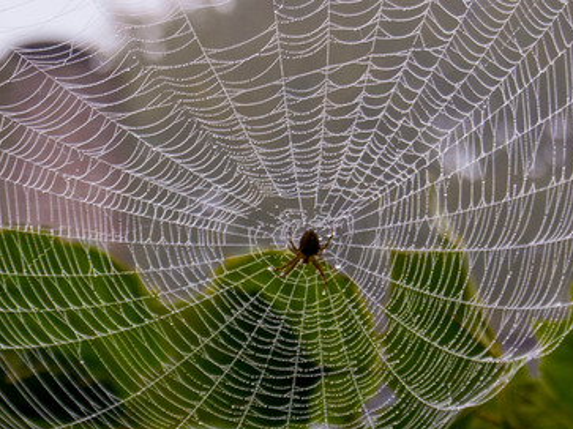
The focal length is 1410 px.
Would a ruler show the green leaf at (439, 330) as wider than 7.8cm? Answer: no
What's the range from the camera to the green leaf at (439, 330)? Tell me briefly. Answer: The camera is separated from the green leaf at (439, 330) by 61.6cm.
